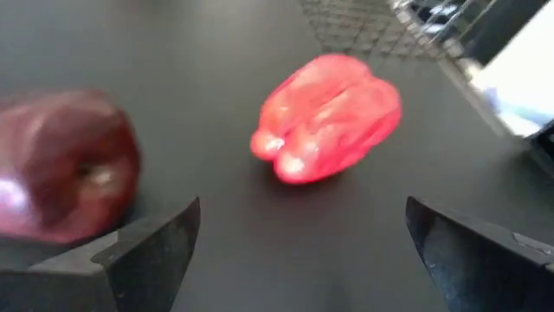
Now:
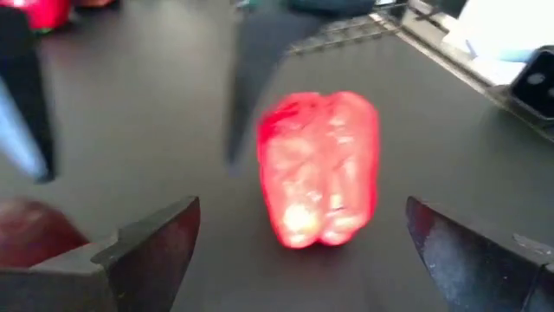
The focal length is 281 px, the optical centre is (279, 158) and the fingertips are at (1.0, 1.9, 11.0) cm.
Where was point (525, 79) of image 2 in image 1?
[547, 135]
